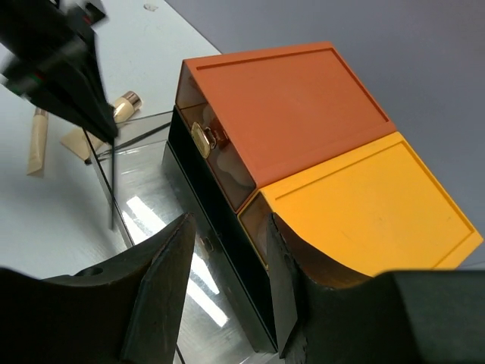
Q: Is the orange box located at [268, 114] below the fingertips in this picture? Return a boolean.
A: False
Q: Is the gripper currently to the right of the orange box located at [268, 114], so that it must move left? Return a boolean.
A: False
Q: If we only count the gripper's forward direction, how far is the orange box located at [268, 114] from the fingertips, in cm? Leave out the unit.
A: 18.3
